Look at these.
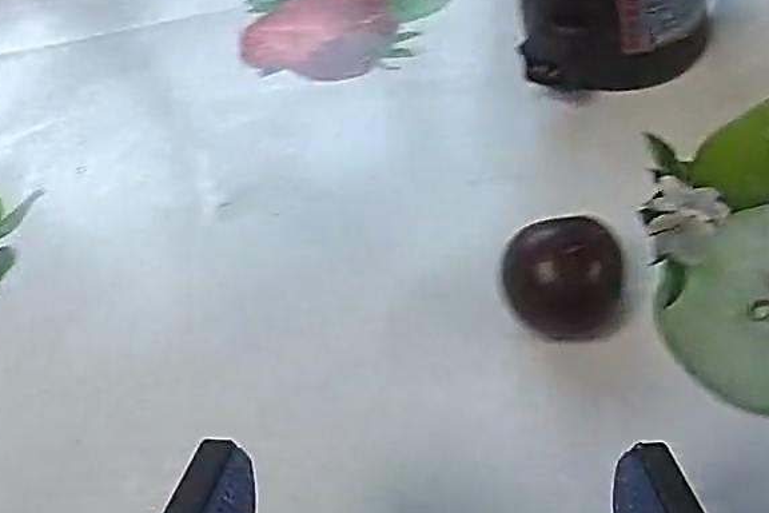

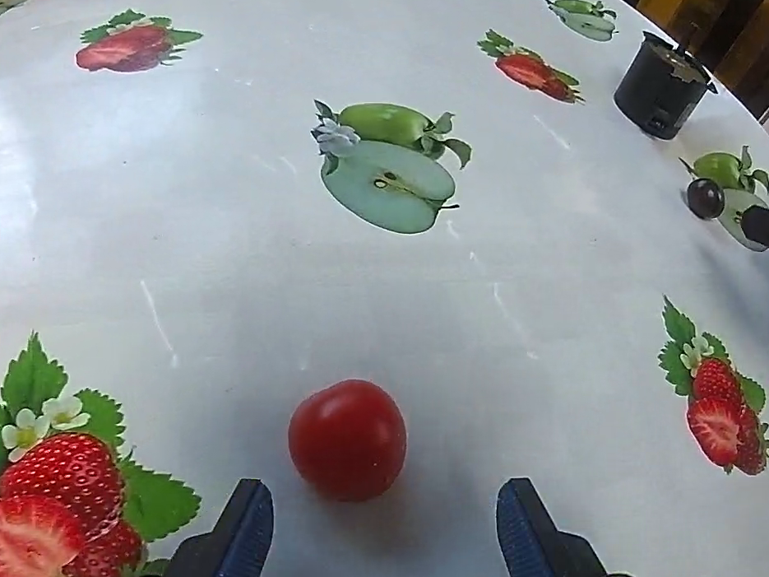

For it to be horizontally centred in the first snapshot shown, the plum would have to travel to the left.
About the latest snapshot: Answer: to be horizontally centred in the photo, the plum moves left.
